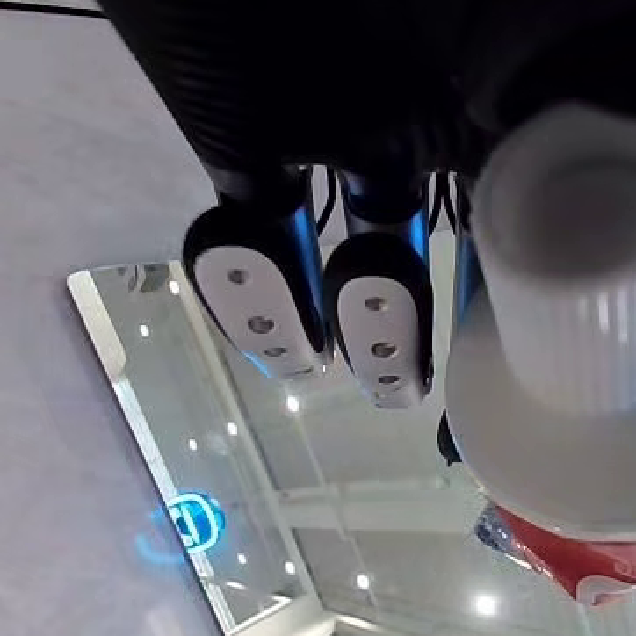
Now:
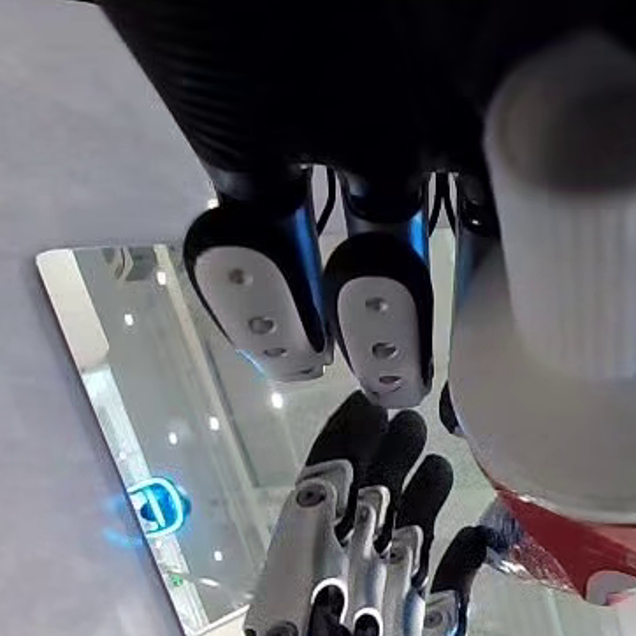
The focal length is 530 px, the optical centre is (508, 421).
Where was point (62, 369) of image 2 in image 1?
[97, 390]
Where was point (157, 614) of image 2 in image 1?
[199, 628]
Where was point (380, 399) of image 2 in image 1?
on the gripper
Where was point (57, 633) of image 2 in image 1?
out of view
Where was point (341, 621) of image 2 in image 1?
moved
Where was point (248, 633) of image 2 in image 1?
moved
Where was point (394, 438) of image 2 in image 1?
moved
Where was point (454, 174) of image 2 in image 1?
on the gripper
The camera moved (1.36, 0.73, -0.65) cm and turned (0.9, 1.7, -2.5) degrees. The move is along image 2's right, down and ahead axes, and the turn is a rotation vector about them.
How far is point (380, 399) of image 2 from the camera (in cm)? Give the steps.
In image 1: it moves with the camera, so can't triangulate
Depth by eye ≈ 13.4 cm
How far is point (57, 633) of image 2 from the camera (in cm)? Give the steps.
In image 1: out of view, so can't triangulate
Depth by eye ≈ 37.2 cm
